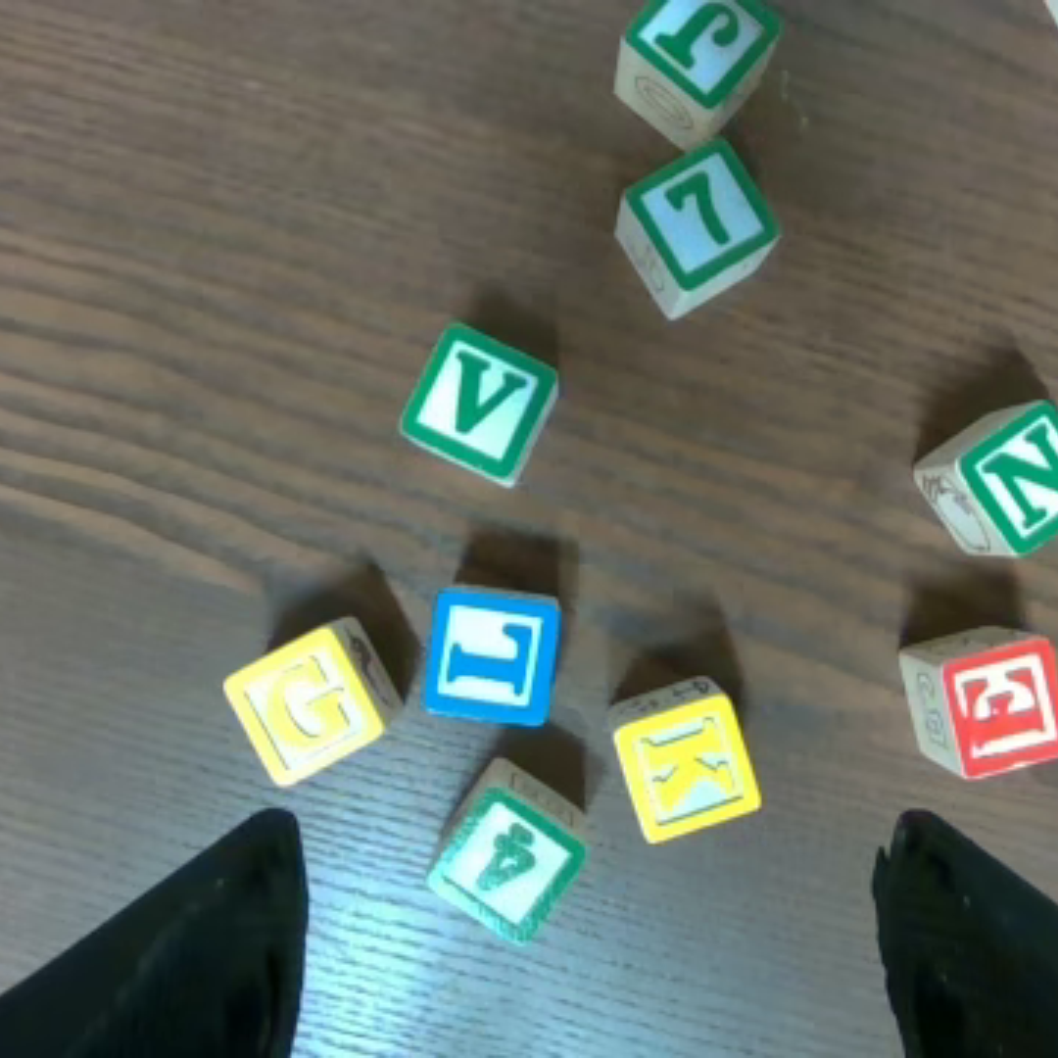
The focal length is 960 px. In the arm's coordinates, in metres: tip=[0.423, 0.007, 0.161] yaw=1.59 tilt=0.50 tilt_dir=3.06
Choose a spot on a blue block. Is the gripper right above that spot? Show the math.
Blue block: at (492, 665)
Where the gripper would land: (550, 692)
Error right in the picture ≈ -0.014 m
Error up in the picture ≈ 0.006 m
Picture right, in the arm's axes = (cos(yaw), sin(yaw)) = (cos(1.59), sin(1.59)) = (-0.019, 1.000)
Picture up, in the arm's axes = (-sin(yaw), cos(yaw)) = (-1.000, -0.019)
Move = error right * picture right + error up * picture up = -0.014 * (-0.019, 1.000) + 0.006 * (-1.000, -0.019) = (-0.006, -0.014) m
Target = tip + move = (0.423, 0.007) + (-0.006, -0.014) = (0.417, -0.007) m
Length of the move = sqrt((-0.006)^2 + (-0.014)^2) = 0.015 m
Lined up (within 0.02 m)? 0.015 < 0.02, so yes
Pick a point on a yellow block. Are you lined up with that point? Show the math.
Yellow block: at (680, 747)
Where the gripper would land: (550, 692)
Error right in the picture ≈ 0.032 m
Error up in the picture ≈ -0.014 m
Picture right, in the arm's axes = (cos(yaw), sin(yaw)) = (cos(1.59), sin(1.59)) = (-0.019, 1.000)
Picture up, in the arm's axes = (-sin(yaw), cos(yaw)) = (-1.000, -0.019)
Move = error right * picture right + error up * picture up = 0.032 * (-0.019, 1.000) + (-0.014) * (-1.000, -0.019) = (0.013, 0.032) m
Target = tip + move = (0.423, 0.007) + (0.013, 0.032) = (0.436, 0.039) m
Length of the move = sqrt(0.013^2 + 0.032^2) = 0.035 m
Lined up (within 0.02 m)? 0.035 >= 0.02, so no
